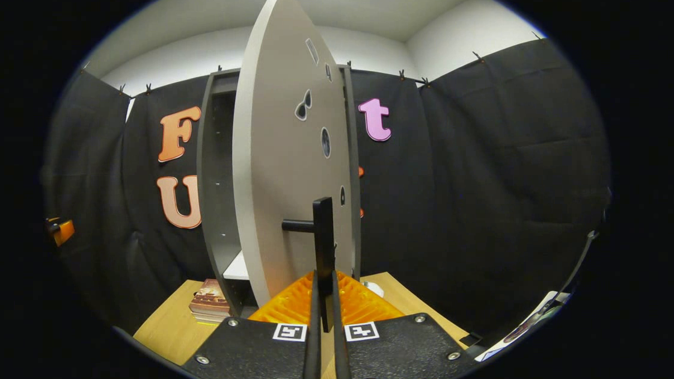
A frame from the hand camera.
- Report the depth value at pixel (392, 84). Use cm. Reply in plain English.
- The estimated depth of pixel (392, 84) from the camera is 57.1 centimetres.
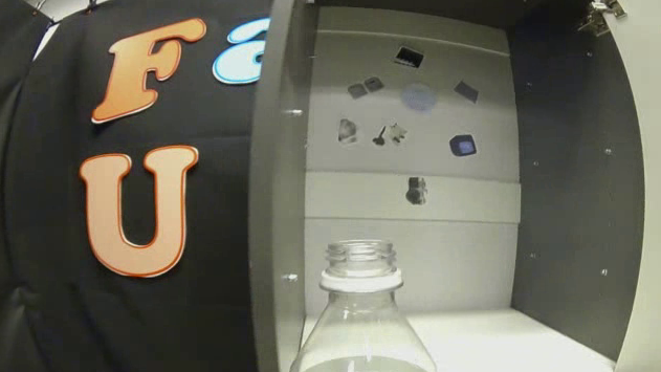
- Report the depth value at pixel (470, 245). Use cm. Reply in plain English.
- The estimated depth of pixel (470, 245) from the camera is 49.6 centimetres.
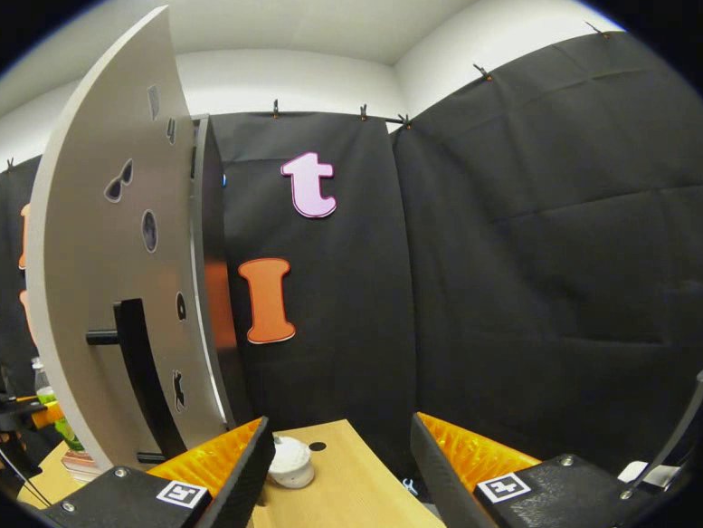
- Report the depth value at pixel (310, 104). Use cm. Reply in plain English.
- The estimated depth of pixel (310, 104) from the camera is 125.2 centimetres.
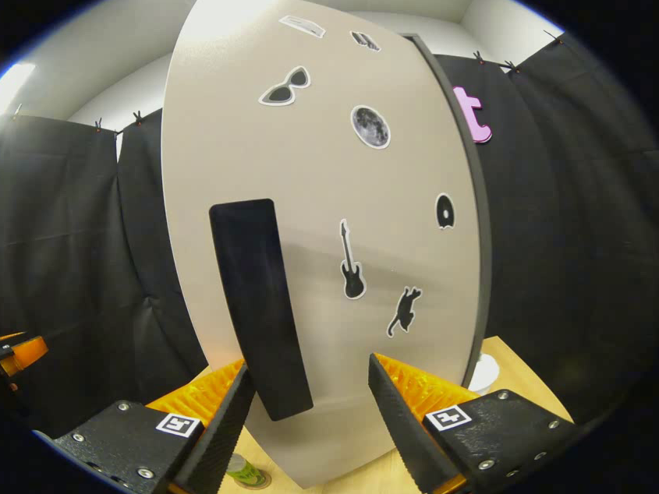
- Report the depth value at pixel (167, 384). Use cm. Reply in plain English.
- The estimated depth of pixel (167, 384) from the camera is 79.2 centimetres.
